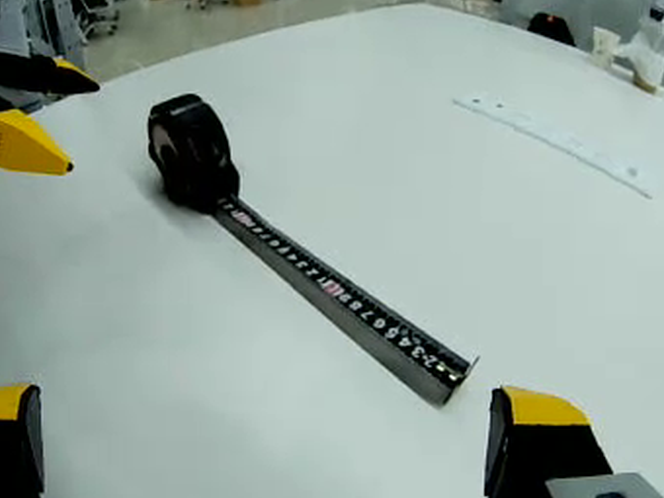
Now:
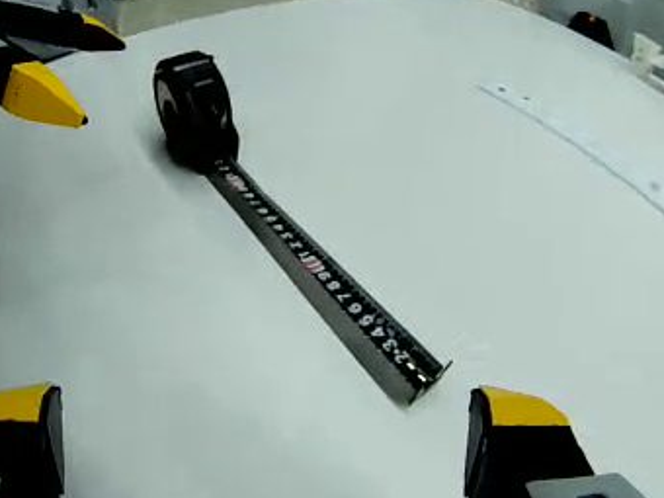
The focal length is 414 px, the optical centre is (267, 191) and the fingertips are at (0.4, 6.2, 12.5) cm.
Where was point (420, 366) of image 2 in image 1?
[450, 367]
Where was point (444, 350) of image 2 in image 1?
[468, 350]
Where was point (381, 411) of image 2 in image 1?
[413, 413]
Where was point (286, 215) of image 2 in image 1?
[297, 245]
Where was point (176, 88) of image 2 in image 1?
[175, 132]
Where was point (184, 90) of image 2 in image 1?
[183, 134]
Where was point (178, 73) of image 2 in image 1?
[176, 117]
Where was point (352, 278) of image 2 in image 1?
[372, 296]
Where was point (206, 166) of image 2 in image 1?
[209, 206]
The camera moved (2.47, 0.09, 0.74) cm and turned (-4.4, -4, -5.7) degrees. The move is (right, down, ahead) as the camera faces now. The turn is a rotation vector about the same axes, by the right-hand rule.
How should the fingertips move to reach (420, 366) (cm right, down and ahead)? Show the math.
In image 1: (450, 367)
Lens distortion: too large to triangulate
Depth by eye ≈ 18.8 cm
Right of the camera ≈ 7.8 cm
Down from the camera ≈ 9.0 cm
From the fingertips = (right, down, depth) − fingertips = (7.8, 9.0, 18.8) − (0.4, 6.2, 12.5) = (7.4, 2.8, 6.3) cm
Would closing now pinch that exact spot? no
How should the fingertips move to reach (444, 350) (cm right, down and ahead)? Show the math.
In image 1: (468, 350)
Lens distortion: too large to triangulate
Depth by eye ≈ 20.7 cm
Right of the camera ≈ 10.0 cm
Down from the camera ≈ 9.0 cm
From the fingertips = (right, down, depth) − fingertips = (10.0, 9.0, 20.7) − (0.4, 6.2, 12.5) = (9.6, 2.8, 8.2) cm
Would closing now pinch that exact spot? no
